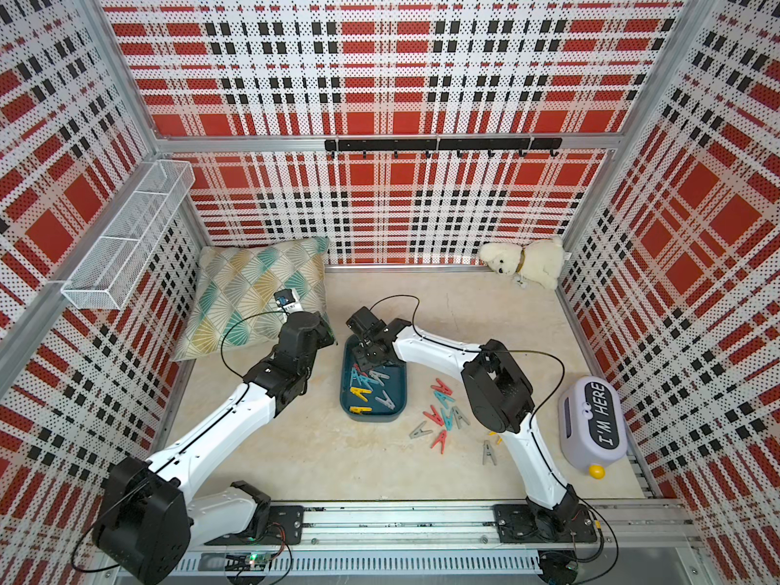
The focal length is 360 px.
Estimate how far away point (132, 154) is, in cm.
85.4
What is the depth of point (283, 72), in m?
0.804
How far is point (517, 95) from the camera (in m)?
0.851
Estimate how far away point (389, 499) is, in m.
0.790
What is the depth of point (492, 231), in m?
1.193
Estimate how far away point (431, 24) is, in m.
0.740
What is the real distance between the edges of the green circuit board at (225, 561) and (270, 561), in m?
0.110
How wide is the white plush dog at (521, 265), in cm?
14.3
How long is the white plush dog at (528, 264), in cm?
22.8
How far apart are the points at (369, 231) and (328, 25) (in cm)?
57.3
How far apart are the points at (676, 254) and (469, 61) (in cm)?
62.5
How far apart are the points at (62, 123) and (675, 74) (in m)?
1.256
